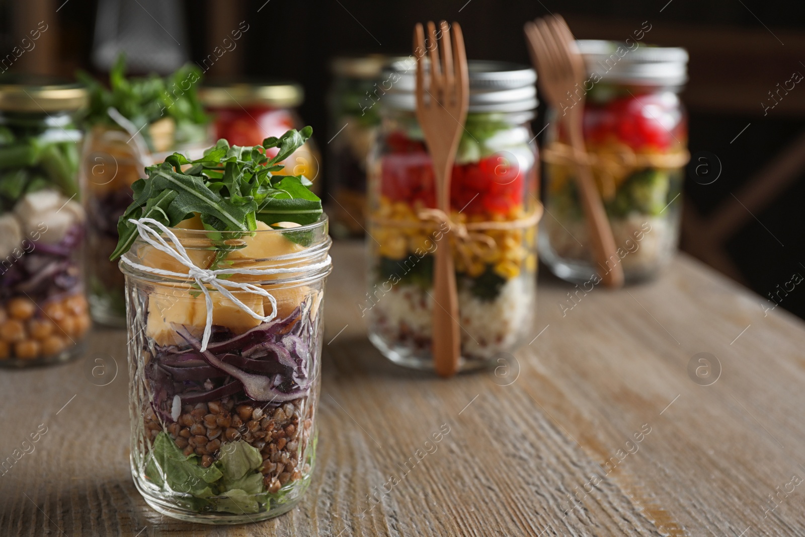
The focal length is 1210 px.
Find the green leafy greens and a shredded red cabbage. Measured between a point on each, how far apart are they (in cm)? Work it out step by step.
Green leafy greens: at (224, 189), depth ≈ 44.1 cm
Shredded red cabbage: at (233, 366), depth ≈ 43.3 cm
Gap in the image plane ≈ 6.4 cm
Depth gap = 44.1 - 43.3 = 0.8 cm
Distance = √(gap in the image plane² + depth gap²) = √(6.4² + 0.8²) = 6.4 cm
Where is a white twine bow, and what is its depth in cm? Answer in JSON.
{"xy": [208, 273], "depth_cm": 42.7}
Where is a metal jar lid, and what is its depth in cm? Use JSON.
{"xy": [482, 87], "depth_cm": 56.4}
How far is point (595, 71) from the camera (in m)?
0.713
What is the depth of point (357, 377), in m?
0.582
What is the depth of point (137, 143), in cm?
60.7
